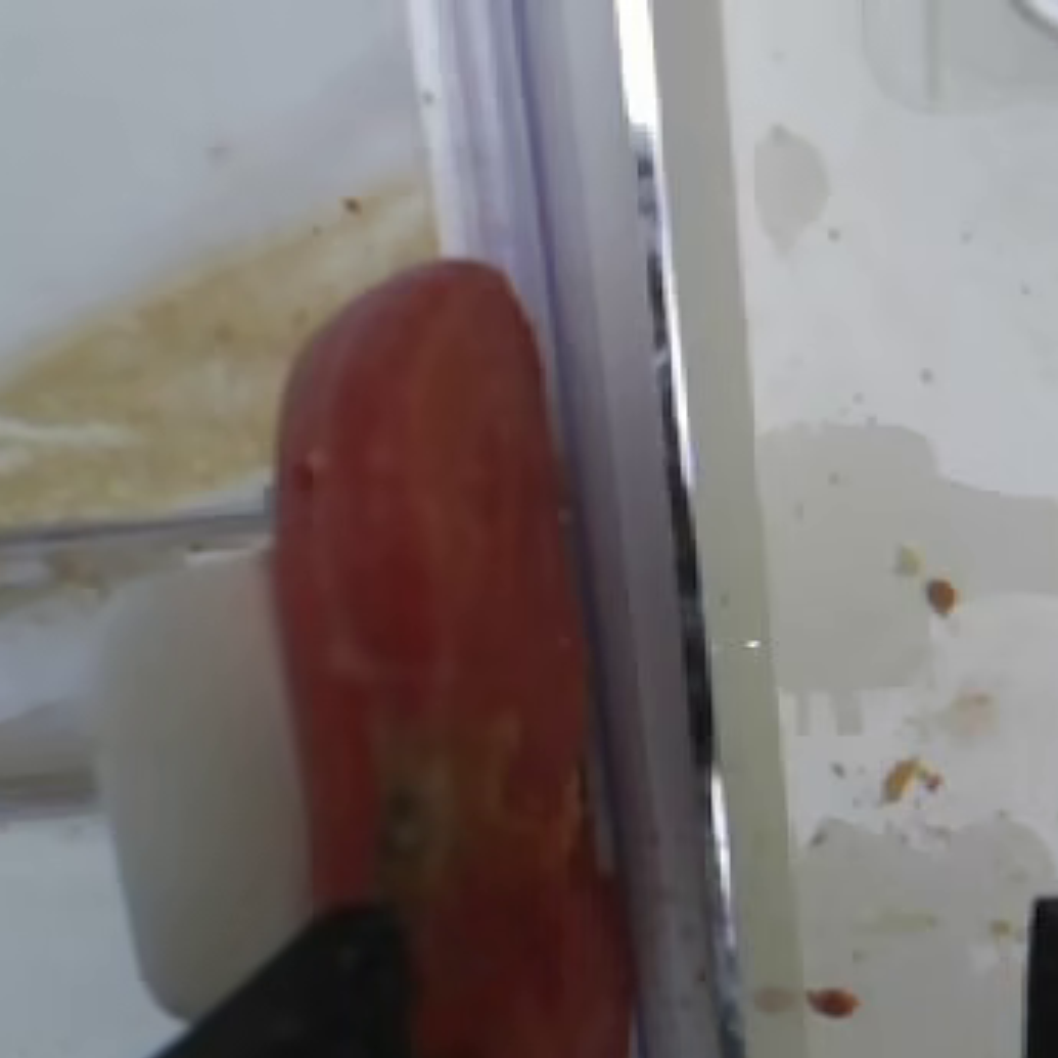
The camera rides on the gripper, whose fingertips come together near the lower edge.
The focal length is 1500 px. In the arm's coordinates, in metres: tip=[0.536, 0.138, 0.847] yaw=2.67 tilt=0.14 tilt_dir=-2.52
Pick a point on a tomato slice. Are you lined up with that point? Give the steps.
Tomato slice: pixel (437, 657)
Going straight down, the gripper lands at: (679, 762)
Offset right in the image ≈ -0.023 m
Offset up in the image ≈ 0.026 m
Image right, in the arm's axes = (cos(yaw), sin(yaw)) = (cos(2.67), sin(2.67)) = (-0.891, 0.454)
Image up, in the arm's axes = (-sin(yaw), cos(yaw)) = (-0.454, -0.891)
Move = offset right * image right + offset up * image up = -0.023 * (-0.891, 0.454) + 0.026 * (-0.454, -0.891) = (0.009, -0.034) m
Target = tip + move = (0.536, 0.138) + (0.009, -0.034) = (0.545, 0.104) m
Distance to move = sqrt(0.009^2 + (-0.034)^2) = 0.035 m
Lined up (within 0.02 m)? 0.035 >= 0.02, so no
